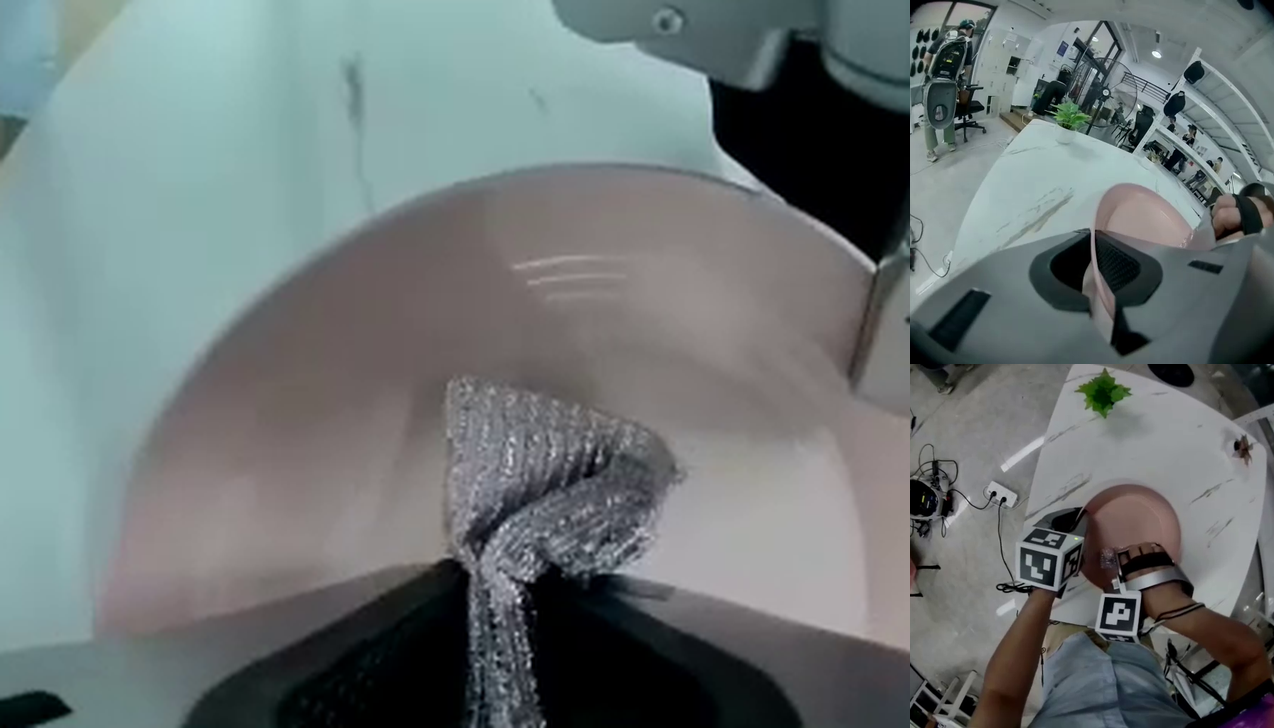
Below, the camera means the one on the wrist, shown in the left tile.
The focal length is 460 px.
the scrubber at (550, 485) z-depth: 10 cm
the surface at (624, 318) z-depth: 11 cm
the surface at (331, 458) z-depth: 11 cm
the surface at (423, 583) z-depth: 9 cm
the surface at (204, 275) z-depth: 13 cm
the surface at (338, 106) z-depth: 13 cm
